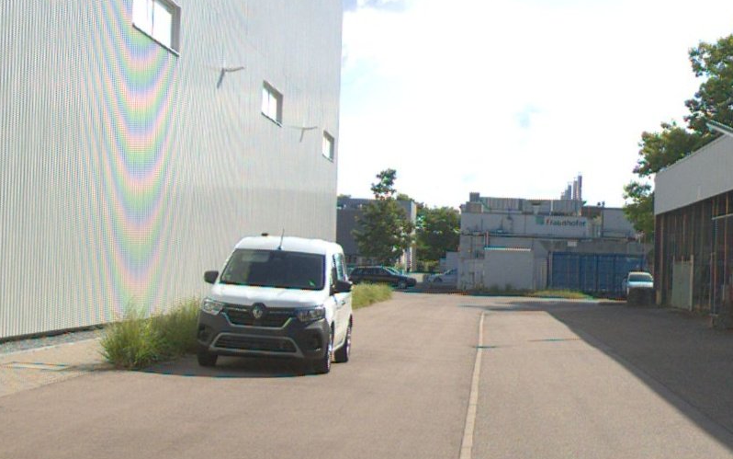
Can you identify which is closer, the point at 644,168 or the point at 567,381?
the point at 567,381

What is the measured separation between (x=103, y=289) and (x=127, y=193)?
2265 mm

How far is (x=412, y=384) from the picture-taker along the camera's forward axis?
1973 centimetres

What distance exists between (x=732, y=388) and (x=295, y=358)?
5.84 m

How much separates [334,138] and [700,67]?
21610 mm

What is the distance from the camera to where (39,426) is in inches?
524

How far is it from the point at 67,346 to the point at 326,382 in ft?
18.7

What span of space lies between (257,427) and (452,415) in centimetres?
264

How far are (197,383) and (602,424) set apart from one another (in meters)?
5.49

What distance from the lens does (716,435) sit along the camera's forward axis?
13.7m

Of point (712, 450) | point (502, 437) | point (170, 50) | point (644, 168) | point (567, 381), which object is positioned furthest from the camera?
point (644, 168)

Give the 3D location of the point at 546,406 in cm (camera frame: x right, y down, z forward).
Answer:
(207, 194, 1699)

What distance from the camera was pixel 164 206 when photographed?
32221mm

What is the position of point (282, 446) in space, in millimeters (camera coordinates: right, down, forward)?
(-709, 1762, 12777)

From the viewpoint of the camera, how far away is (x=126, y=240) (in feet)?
95.1

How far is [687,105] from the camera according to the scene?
70.0 meters

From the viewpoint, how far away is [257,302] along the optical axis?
2010 cm

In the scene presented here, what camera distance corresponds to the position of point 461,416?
52.4ft

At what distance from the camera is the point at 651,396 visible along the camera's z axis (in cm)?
1793

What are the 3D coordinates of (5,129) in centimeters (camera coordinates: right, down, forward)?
(-510, -135, 2188)

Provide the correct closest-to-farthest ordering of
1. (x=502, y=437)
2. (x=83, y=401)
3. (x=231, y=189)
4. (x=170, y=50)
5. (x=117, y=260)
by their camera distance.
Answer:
1. (x=502, y=437)
2. (x=83, y=401)
3. (x=117, y=260)
4. (x=170, y=50)
5. (x=231, y=189)

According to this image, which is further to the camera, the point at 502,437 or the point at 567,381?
the point at 567,381

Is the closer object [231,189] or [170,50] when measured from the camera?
[170,50]
